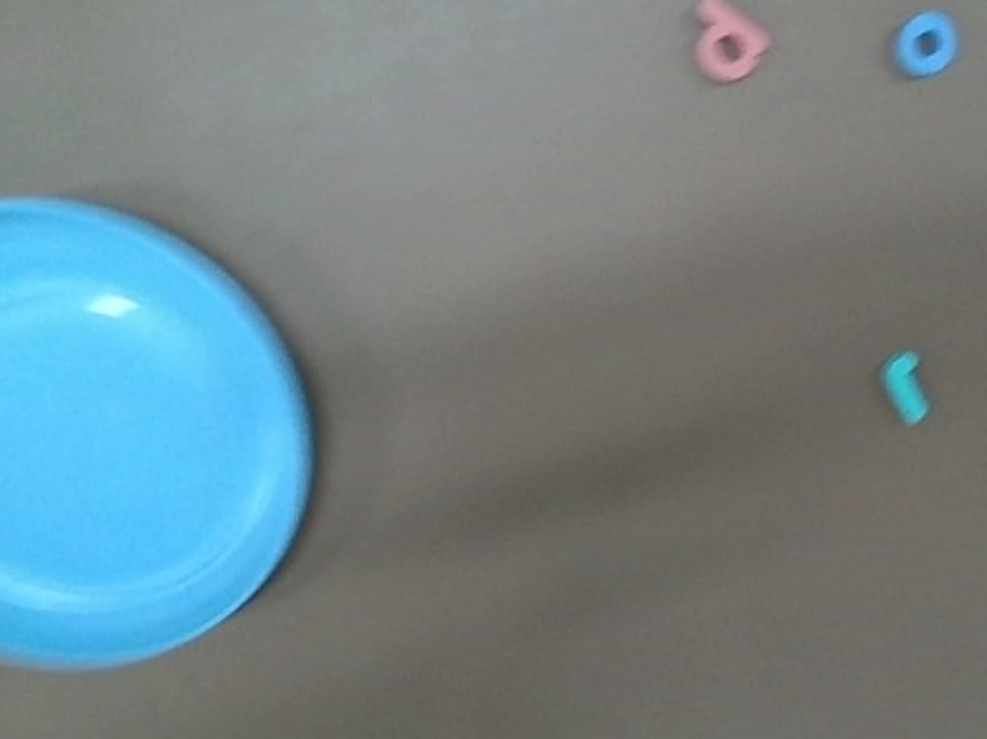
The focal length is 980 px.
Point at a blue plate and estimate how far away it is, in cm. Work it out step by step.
Position in the image: (59, 423)
Endpoints: (60, 201), (60, 666)
Apparent size = 666 - 201 = 465 px
Actual size ~ 20.0 cm
Distance = focal length * actual size / apparent size = 980 * 20.0 / 465 = 42.2 cm
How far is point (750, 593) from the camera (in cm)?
48.7
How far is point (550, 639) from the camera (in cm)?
47.8
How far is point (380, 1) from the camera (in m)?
0.394
